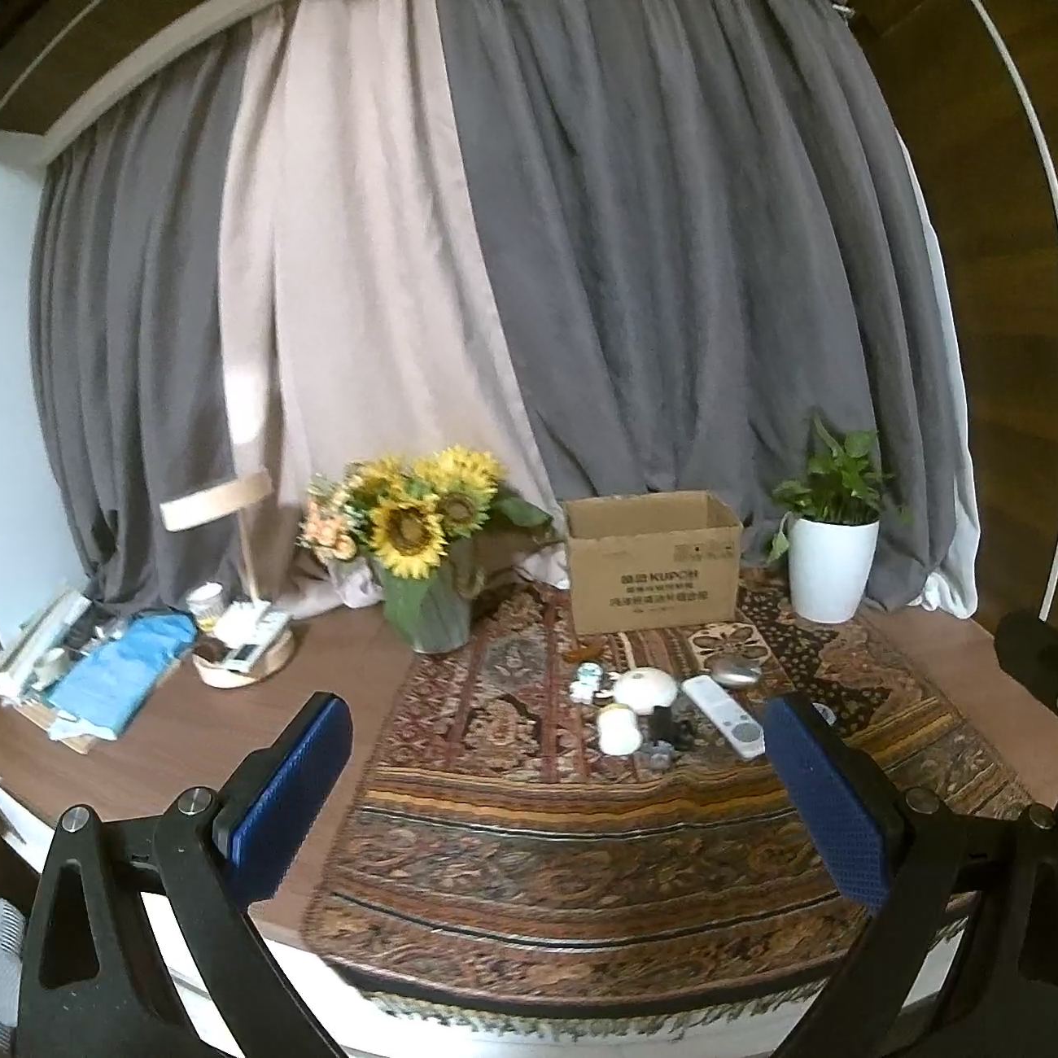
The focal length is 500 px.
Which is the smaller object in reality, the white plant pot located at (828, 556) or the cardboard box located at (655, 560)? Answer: The white plant pot.
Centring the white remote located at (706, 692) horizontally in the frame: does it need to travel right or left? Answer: Left.
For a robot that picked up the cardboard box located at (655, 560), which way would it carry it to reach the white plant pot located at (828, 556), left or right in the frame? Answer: Right.
